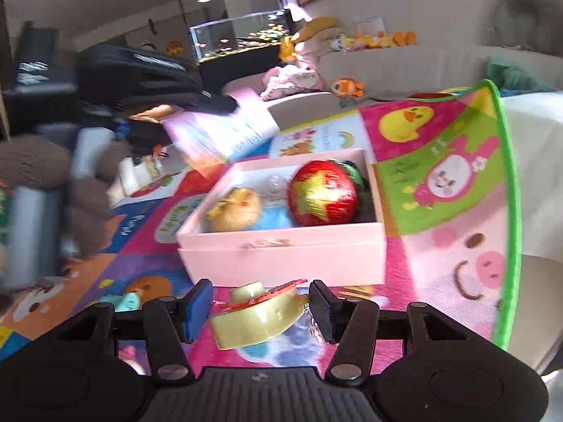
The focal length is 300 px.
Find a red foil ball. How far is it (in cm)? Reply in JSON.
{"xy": [320, 195], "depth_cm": 27.8}
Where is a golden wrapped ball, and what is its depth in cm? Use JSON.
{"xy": [236, 206], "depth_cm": 28.9}
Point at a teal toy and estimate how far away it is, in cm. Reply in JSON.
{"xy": [129, 300], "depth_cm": 30.7}
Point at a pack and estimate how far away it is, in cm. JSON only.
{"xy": [219, 134], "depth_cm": 21.3}
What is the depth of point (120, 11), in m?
3.535
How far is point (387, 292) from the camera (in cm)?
23.7
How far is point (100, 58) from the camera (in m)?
0.129
